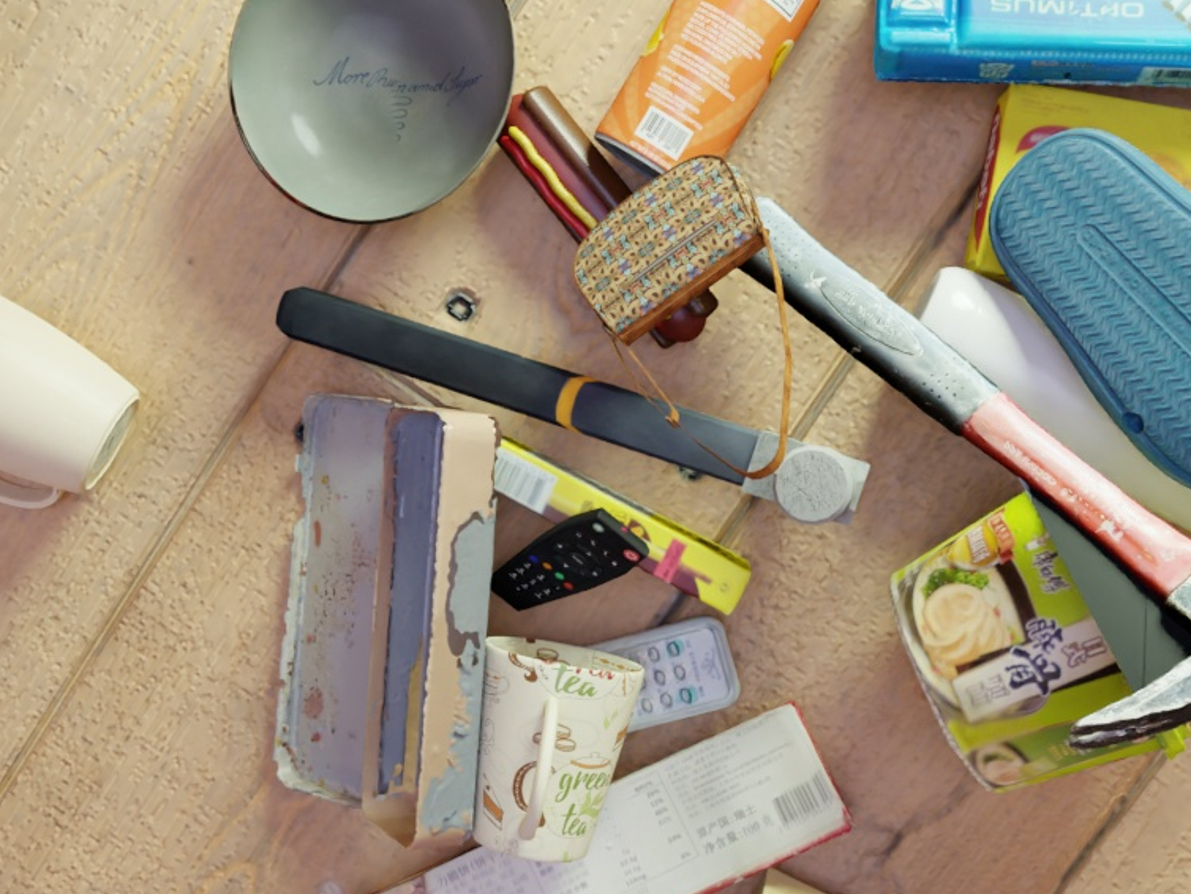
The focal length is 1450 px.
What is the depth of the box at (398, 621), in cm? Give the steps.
Edge pixels: (435, 408), (404, 846)
Actual size ≈ 22.4 cm
Size in the image = sqrt((435 - 404)^2 + (846 - 408)^2) = 439 px
Depth = focal length * actual size / size in the image = 1450 * 22.4 / 439 = 74.0 cm
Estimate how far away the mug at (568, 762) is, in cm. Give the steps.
Edge pixels: (555, 641), (555, 862)
Actual size ≈ 10.6 cm
Size in the image = 862 - 641 = 221 px
Depth = focal length * actual size / size in the image = 1450 * 10.6 / 221 = 69.5 cm
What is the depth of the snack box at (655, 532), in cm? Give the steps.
Edge pixels: (495, 458), (745, 591)
Actual size ≈ 14.5 cm
Size in the image = sqrt((745 - 495)^2 + (591 - 458)^2) = 283 px
Depth = focal length * actual size / size in the image = 1450 * 14.5 / 283 = 74.3 cm
